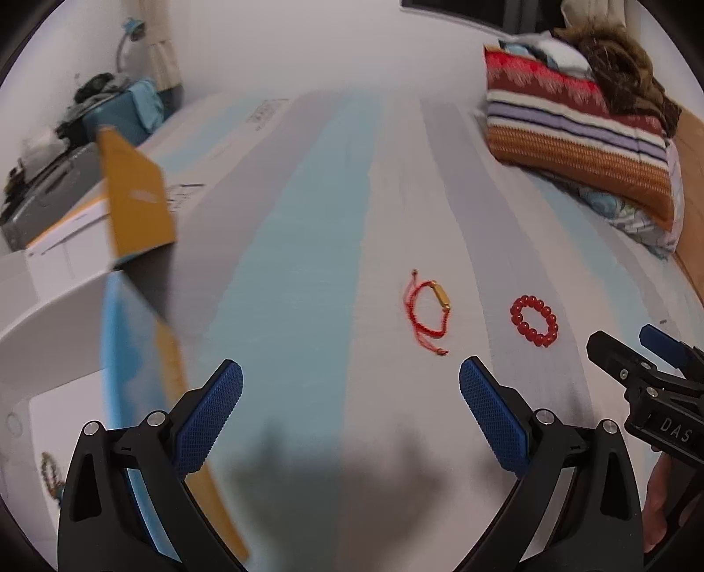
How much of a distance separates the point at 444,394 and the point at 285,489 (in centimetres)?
16.1

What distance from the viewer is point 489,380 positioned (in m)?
0.09

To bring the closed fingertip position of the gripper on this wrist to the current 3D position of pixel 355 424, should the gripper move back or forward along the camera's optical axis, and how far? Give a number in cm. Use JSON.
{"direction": "forward", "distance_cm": 7.4}

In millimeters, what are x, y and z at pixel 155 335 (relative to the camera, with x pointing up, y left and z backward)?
(-41, 168, -188)

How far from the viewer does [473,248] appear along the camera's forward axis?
35.7 cm

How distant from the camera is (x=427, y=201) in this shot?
43.2 cm

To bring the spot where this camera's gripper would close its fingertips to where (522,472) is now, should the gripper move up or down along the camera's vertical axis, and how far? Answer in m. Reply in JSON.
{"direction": "down", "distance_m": 0.018}

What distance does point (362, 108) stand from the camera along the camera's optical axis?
2.440ft

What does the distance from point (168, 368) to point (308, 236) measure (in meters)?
0.24

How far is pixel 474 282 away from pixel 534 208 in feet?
1.09

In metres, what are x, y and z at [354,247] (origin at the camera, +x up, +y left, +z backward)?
(0.053, -0.006, -0.343)

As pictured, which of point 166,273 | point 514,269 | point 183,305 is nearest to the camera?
point 183,305

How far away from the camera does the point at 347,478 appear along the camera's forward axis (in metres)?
0.18

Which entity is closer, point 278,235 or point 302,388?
point 302,388

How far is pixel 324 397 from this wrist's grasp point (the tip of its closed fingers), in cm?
10.7

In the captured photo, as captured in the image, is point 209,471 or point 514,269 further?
point 514,269

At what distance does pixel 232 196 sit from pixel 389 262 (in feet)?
0.98

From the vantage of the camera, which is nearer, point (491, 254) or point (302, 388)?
point (302, 388)

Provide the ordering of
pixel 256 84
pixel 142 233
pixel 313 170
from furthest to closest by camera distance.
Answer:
pixel 256 84, pixel 313 170, pixel 142 233

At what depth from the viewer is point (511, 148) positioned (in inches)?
22.37

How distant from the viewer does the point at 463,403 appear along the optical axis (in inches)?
8.55

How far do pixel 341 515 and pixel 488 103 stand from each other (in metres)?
0.92

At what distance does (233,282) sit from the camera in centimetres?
29.6

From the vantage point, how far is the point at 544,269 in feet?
1.11

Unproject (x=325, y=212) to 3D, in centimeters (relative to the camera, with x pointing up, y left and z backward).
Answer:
(11.4, 3.6, -39.3)

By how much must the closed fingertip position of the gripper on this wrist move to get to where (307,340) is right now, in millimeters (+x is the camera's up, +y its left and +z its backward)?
(-14, 40, -122)

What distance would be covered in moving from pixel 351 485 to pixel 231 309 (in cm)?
21.0
